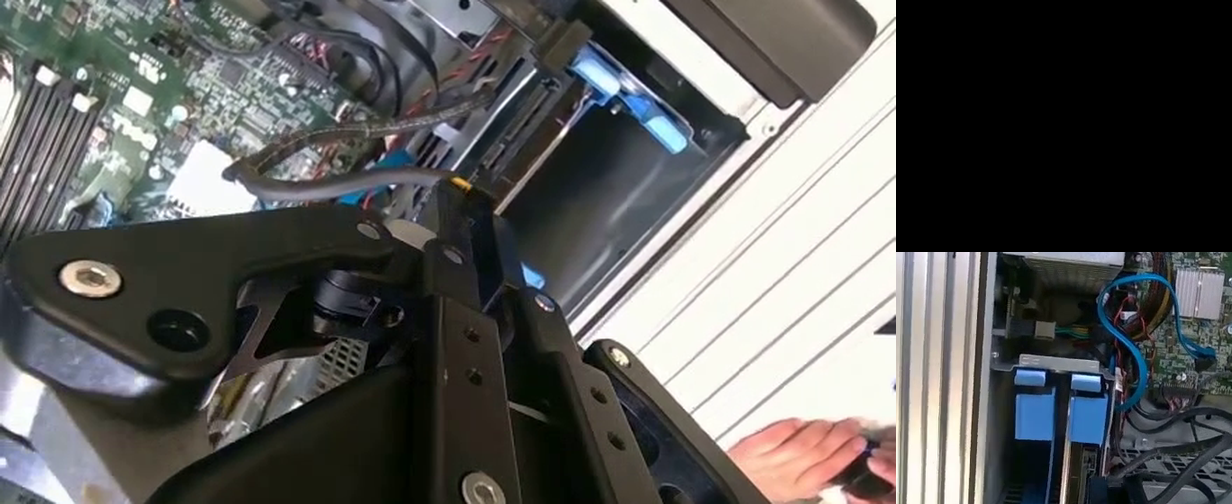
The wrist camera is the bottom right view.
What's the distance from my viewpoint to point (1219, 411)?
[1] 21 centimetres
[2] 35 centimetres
2
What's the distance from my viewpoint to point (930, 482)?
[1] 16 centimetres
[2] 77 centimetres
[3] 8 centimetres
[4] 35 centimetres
4
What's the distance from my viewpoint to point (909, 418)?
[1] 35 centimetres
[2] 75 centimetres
1
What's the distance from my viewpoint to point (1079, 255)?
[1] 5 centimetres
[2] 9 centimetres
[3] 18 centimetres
3
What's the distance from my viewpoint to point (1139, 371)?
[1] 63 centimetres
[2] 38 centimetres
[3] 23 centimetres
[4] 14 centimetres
3
